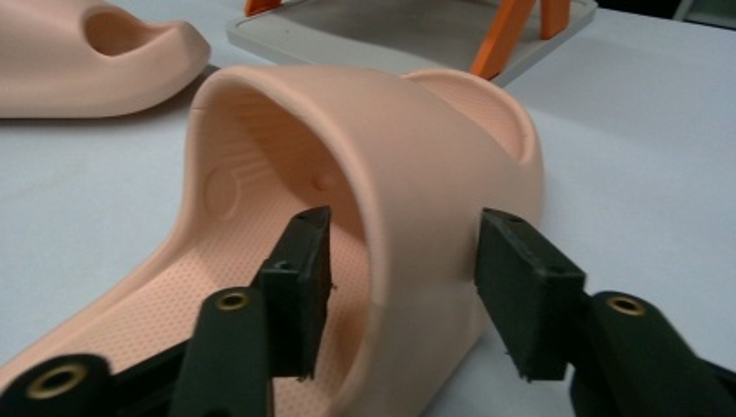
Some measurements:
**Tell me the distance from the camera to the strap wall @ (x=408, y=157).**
About 3.7 in

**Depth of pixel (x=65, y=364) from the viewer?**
About 2.2 in

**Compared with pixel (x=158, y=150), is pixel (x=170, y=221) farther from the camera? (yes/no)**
No

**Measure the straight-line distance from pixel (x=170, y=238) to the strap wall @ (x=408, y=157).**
About 3.2 in

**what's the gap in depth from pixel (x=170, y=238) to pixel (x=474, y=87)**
About 2.2 in

